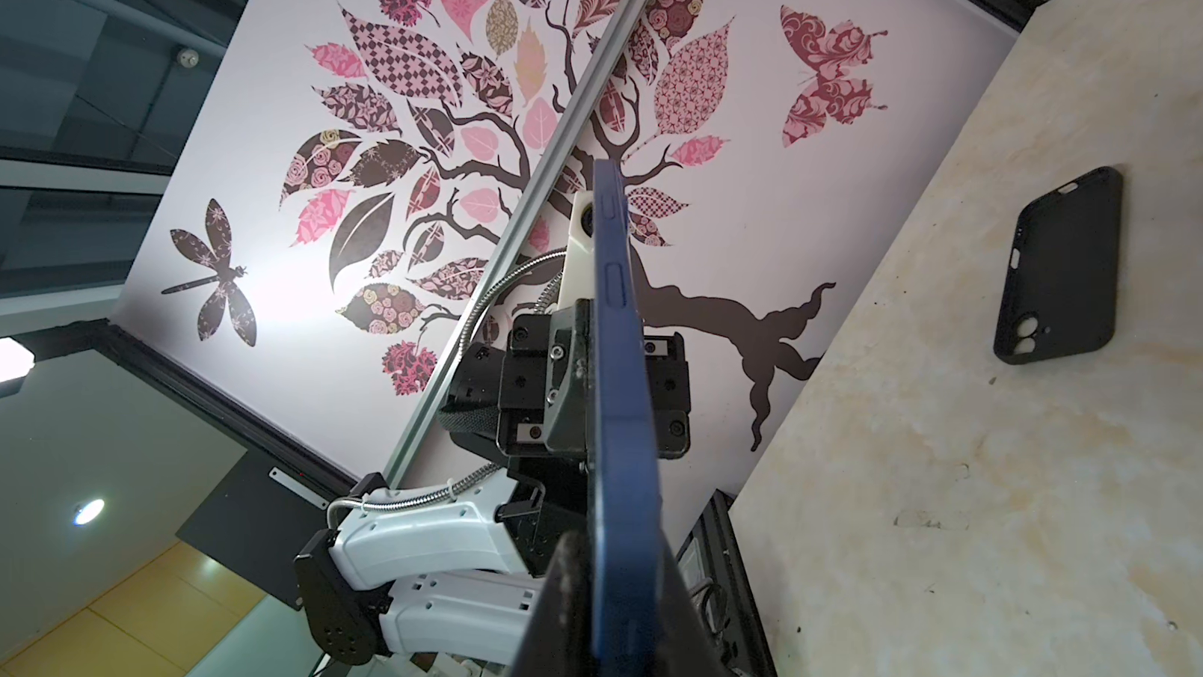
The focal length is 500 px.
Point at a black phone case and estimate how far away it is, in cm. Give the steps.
Position in the image: (1062, 268)
Endpoints: (1008, 262), (1117, 268)
Apparent size = sqrt((1117 - 1008)**2 + (268 - 262)**2) = 109 px
Real size ~ 7.9 cm
Distance from the camera = focal length * real size / apparent size = 500 * 7.9 / 109 = 36.2 cm
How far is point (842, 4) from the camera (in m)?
0.68
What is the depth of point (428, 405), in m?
0.73
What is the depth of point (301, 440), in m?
0.77
